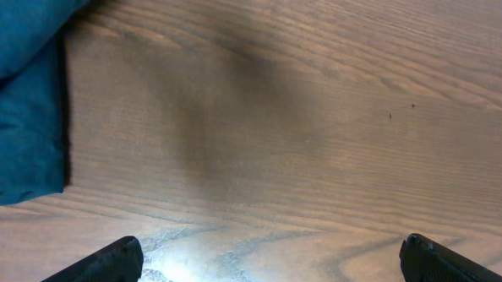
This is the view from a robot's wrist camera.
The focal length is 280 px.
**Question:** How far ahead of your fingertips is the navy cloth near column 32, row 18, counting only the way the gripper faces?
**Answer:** 14.7 centimeters

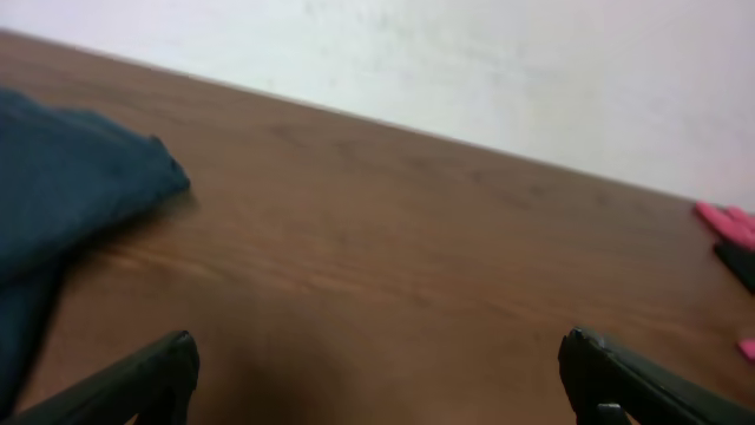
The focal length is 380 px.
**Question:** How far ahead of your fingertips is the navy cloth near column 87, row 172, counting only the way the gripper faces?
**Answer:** 16.0 centimeters

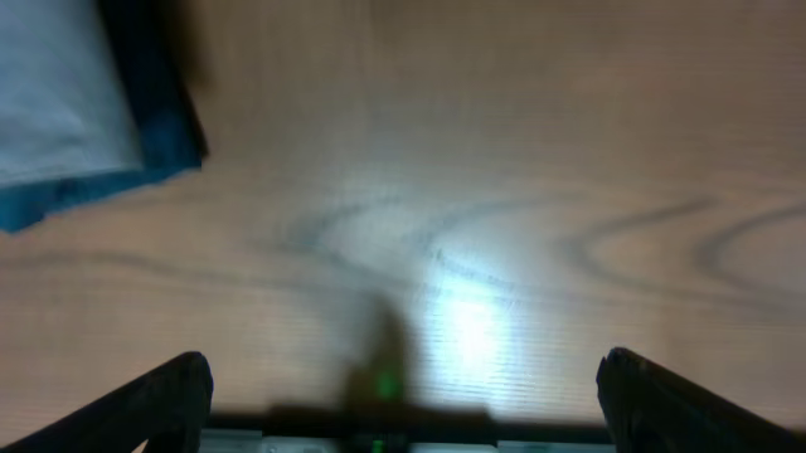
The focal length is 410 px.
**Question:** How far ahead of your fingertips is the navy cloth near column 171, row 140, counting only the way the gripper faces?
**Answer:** 19.1 centimeters

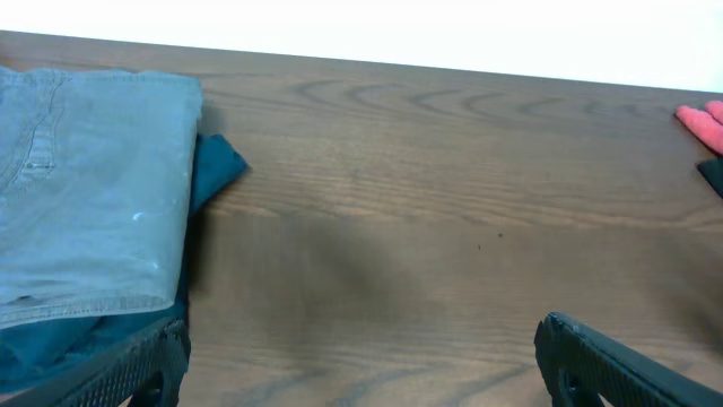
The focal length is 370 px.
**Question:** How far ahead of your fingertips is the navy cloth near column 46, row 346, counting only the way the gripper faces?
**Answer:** 14.2 centimeters

